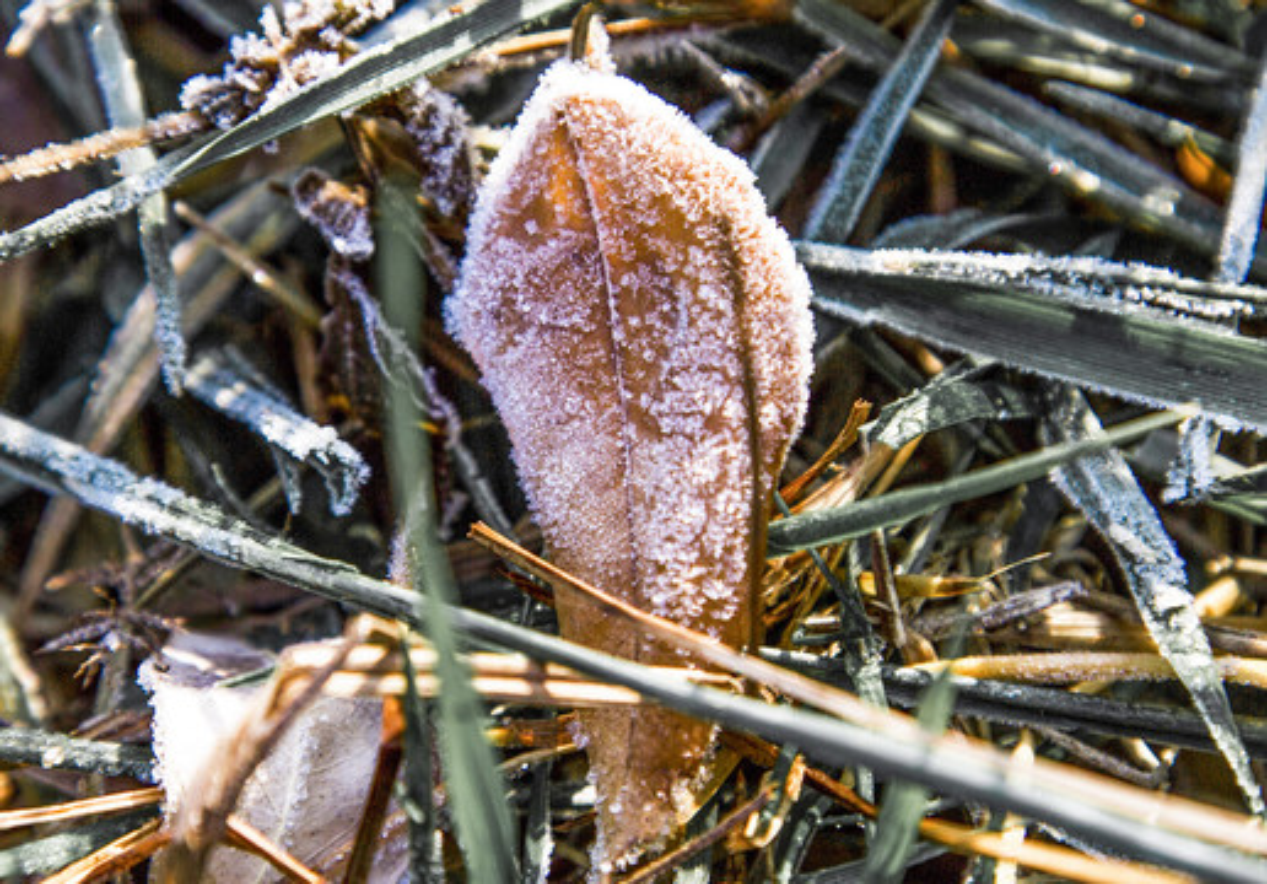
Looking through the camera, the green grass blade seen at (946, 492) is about 8.0 centimeters away.
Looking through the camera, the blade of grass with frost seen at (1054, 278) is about 10.4 centimeters away.
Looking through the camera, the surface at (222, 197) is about 11.9 centimeters away.
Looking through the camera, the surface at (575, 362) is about 9.3 centimeters away.
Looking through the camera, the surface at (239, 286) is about 11.9 centimeters away.
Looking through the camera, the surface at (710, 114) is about 11.3 centimeters away.
